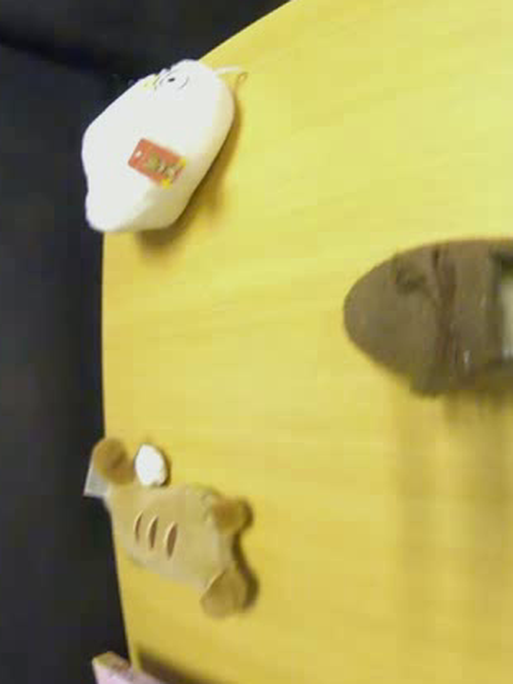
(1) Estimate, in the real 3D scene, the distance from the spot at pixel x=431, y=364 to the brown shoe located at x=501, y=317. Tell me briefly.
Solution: Looks like 0.061m.
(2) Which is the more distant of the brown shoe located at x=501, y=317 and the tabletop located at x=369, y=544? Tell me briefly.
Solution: I'd go with the tabletop.
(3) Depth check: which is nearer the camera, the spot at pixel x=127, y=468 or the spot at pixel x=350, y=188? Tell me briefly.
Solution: Looks like the spot at pixel x=350, y=188.
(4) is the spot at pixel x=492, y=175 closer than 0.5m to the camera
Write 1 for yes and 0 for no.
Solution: 1
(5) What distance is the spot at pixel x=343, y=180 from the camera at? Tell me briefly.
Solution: 0.417m, roughly.
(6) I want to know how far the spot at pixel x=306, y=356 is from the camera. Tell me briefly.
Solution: 0.444m from the camera.
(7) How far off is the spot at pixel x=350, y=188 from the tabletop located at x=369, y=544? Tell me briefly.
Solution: I get 0.283m.
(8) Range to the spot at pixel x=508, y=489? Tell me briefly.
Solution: Estimated at 0.308m.
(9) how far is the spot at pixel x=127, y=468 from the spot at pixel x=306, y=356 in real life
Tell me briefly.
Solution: approx 0.279m
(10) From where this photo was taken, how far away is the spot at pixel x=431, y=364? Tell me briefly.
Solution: It's roughly 0.282m from the lens.
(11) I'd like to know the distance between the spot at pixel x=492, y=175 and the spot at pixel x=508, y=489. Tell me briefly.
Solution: ~0.214m
